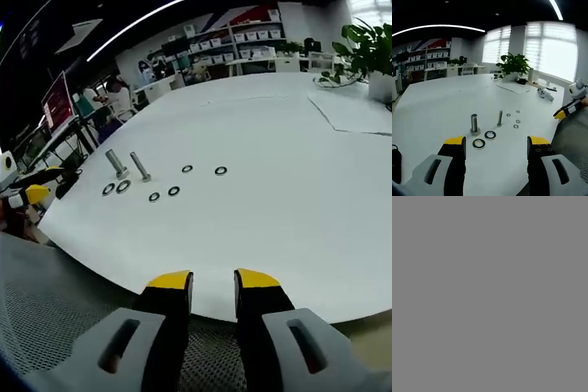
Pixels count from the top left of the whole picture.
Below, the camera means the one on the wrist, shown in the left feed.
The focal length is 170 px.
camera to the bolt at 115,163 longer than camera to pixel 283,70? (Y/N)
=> N
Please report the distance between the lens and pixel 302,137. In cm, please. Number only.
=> 26.0
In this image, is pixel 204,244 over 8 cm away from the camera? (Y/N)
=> Y
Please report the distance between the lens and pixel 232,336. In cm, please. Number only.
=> 10.7
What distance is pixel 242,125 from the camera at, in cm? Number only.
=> 35.4
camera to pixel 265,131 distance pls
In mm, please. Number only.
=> 308
